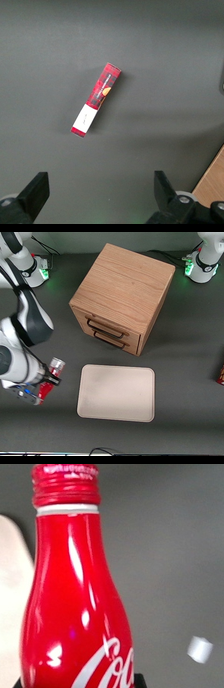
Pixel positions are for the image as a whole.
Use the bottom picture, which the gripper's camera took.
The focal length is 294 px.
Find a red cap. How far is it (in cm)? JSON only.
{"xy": [65, 481], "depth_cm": 10.9}
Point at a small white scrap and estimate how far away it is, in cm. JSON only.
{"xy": [200, 649], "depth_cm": 39.0}
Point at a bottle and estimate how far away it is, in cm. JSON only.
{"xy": [76, 632], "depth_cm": 11.0}
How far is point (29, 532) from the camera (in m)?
0.36
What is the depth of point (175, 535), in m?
0.37
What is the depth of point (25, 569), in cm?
37.0
